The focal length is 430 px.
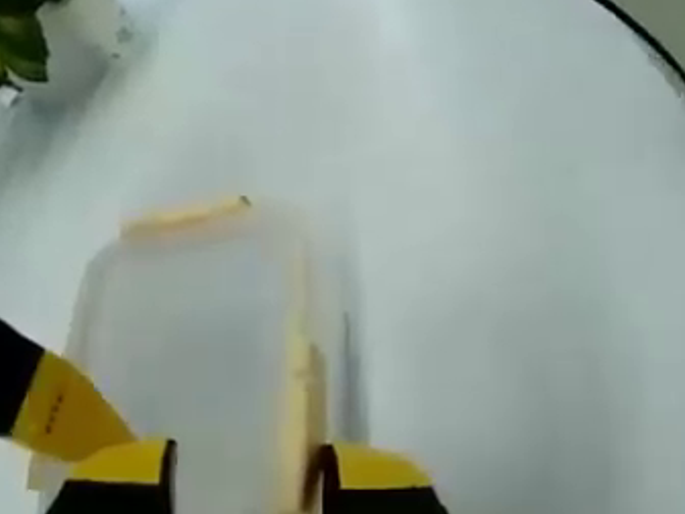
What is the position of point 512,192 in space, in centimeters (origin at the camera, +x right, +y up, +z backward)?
(8.8, 3.1, -20.6)

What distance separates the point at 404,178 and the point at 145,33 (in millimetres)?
444

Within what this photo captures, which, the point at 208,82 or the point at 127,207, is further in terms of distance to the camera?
the point at 208,82

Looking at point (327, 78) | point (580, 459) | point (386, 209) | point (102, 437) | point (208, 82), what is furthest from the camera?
point (208, 82)

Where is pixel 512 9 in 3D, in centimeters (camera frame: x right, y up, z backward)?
(13.9, 18.1, -26.9)

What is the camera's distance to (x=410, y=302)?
19.8 centimetres

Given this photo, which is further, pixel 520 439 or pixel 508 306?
pixel 508 306

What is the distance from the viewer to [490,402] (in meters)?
0.166

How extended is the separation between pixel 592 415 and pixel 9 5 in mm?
564

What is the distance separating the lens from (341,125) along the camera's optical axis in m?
0.265

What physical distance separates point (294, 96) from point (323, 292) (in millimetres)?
155

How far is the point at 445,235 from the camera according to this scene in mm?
208

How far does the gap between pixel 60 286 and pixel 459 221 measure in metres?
0.288

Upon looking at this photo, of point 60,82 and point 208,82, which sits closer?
point 208,82

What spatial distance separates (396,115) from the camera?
0.254 meters

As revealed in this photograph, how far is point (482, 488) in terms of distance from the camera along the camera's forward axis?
0.150 meters

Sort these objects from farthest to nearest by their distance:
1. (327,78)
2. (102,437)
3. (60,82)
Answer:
(60,82), (327,78), (102,437)

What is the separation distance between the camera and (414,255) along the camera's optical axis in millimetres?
208

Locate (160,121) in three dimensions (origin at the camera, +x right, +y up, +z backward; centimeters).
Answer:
(-15.6, 12.0, -33.9)

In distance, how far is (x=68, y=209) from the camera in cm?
32.9

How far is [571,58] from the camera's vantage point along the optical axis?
23.2cm

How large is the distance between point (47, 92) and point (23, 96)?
0.238 meters

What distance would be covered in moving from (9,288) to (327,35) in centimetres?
36.3
